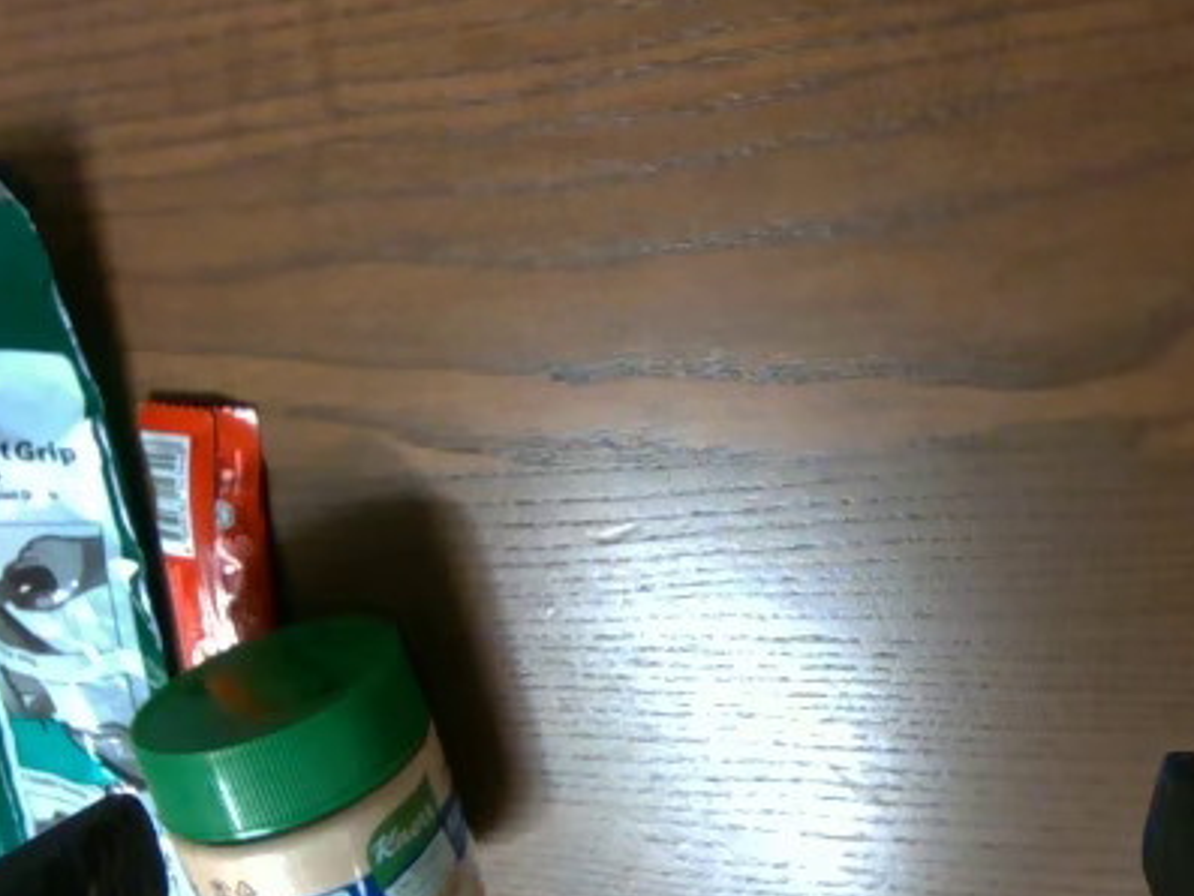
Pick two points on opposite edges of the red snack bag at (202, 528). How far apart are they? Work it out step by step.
Physical span: about 3.0 cm
Endpoints: (160, 536), (267, 518)
Apparent span = sqrt((267 - 160)^2 + (536 - 518)^2) = 109 px
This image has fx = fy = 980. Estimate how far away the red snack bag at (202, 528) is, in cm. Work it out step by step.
Depth = focal length * physical span / apparent span = 980 * 3.0 / 109 = 27.0 cm
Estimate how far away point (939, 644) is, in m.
0.223
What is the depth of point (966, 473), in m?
0.208
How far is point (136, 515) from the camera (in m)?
0.267
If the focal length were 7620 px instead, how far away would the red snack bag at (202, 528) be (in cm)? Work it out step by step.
Depth = focal length * physical span / apparent span = 7620 * 3.0 / 109 = 209.7 cm
